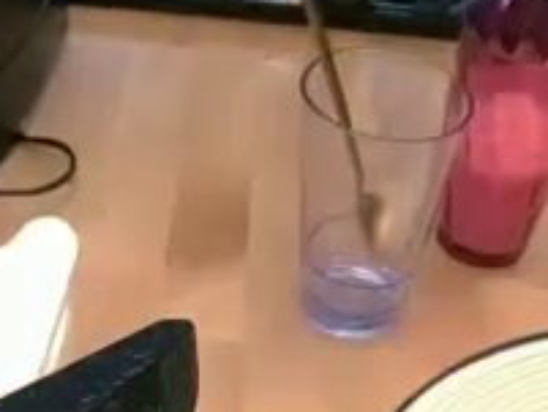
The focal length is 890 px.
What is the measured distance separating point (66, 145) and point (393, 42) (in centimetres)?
31.2

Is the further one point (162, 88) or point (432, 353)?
point (162, 88)

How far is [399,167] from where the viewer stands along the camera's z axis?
42.2cm

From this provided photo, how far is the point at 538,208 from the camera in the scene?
0.533 metres

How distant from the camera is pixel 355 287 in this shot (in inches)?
19.02

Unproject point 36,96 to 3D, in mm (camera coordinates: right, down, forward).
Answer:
(-164, -77, 661)

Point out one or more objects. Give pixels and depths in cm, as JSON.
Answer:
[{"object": "wooden spoon", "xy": [369, 214], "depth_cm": 44.5}]

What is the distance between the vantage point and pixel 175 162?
62.4 cm

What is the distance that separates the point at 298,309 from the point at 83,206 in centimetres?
15.8

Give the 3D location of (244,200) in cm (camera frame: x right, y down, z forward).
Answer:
(-1.7, -0.4, 59.7)

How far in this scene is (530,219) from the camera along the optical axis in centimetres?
54.1

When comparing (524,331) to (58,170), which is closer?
(524,331)

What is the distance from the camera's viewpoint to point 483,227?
0.539m

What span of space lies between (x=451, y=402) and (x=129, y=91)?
1.159ft

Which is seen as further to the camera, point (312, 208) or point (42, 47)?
point (42, 47)

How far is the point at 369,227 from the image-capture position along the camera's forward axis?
45.1cm

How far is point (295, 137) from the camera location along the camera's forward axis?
2.162ft

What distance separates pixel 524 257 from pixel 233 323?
19.9cm
